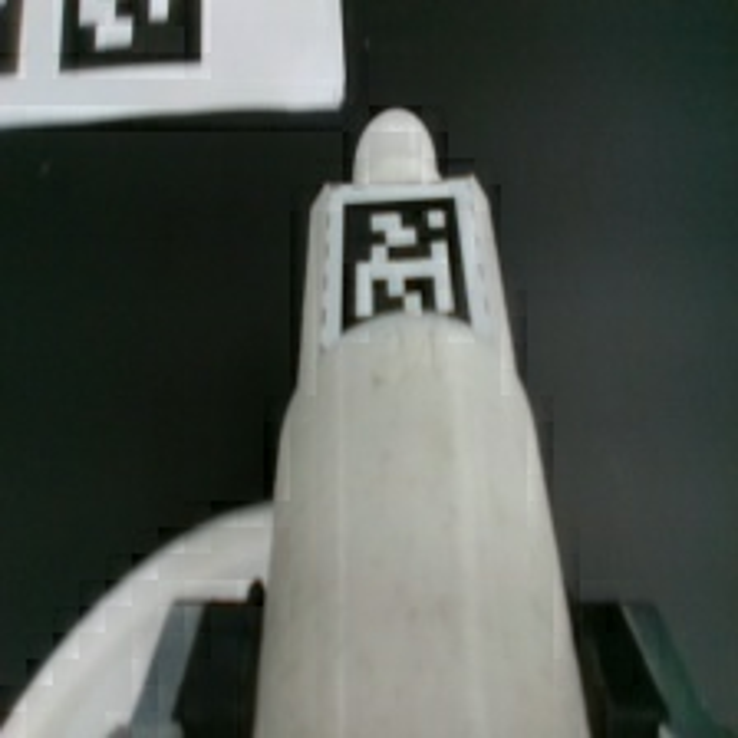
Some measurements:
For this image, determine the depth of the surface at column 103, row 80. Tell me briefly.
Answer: 17.6 centimeters, roughly.
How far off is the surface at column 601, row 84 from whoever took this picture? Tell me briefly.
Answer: 19.6 centimeters.
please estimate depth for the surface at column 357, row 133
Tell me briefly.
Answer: About 18.3 centimeters.
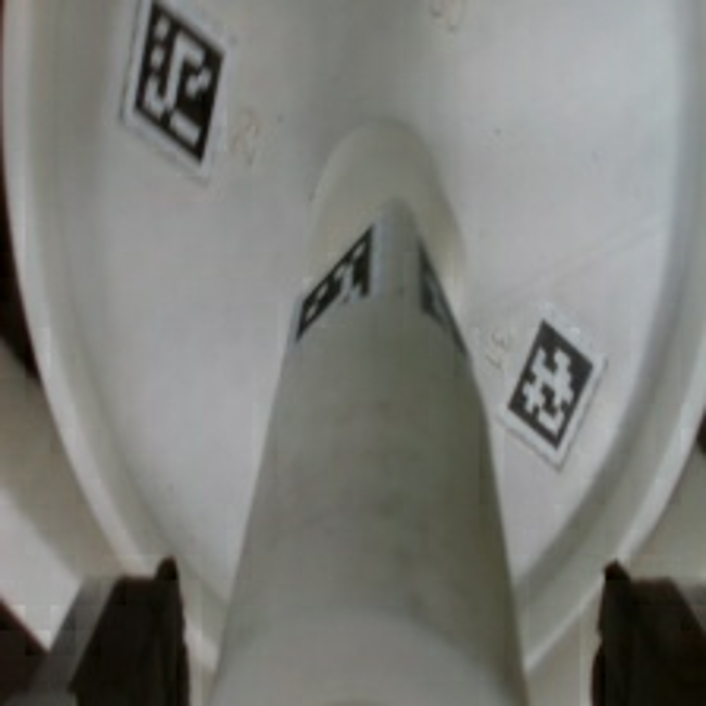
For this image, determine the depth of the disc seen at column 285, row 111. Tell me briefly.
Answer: 14.2 centimeters, roughly.
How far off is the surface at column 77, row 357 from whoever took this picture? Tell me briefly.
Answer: 15.3 centimeters.
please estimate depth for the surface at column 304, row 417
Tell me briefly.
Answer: About 7.4 centimeters.
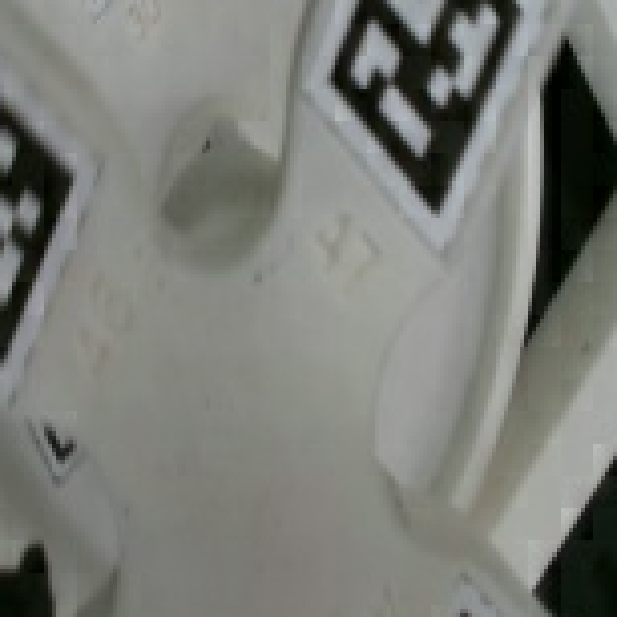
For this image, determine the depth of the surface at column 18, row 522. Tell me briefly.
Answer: 20.6 centimeters, roughly.
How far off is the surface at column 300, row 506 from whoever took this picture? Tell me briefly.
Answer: 9.7 centimeters.
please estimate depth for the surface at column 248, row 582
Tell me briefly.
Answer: About 9.8 centimeters.
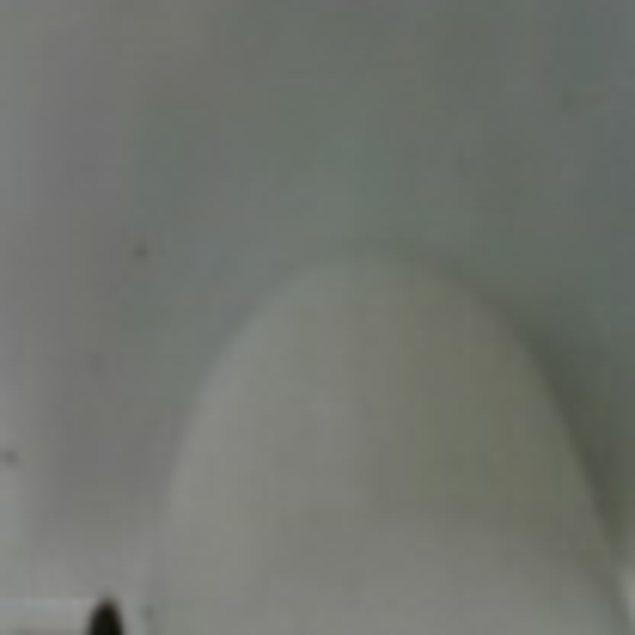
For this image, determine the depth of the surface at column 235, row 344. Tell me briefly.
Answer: 9.0 centimeters, roughly.
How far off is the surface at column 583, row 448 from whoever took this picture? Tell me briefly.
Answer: 9.3 centimeters.
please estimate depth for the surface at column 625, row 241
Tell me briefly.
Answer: About 8.9 centimeters.
